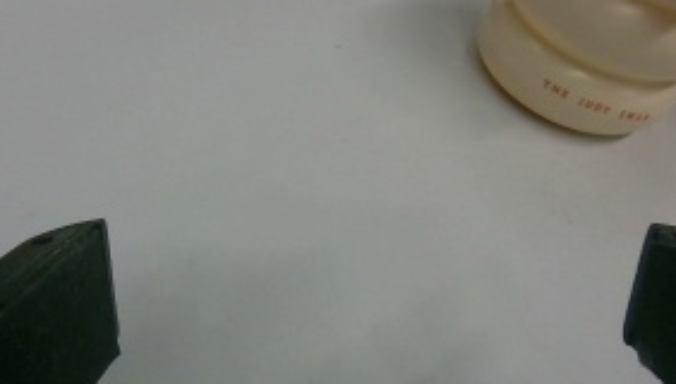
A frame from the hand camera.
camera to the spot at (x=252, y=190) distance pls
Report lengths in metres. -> 0.188 m
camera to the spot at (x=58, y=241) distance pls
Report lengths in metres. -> 0.079 m
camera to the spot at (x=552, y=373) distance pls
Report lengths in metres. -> 0.170 m
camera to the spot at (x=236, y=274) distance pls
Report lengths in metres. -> 0.165 m
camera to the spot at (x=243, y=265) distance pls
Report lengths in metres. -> 0.168 m
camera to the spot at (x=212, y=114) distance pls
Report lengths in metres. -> 0.208 m
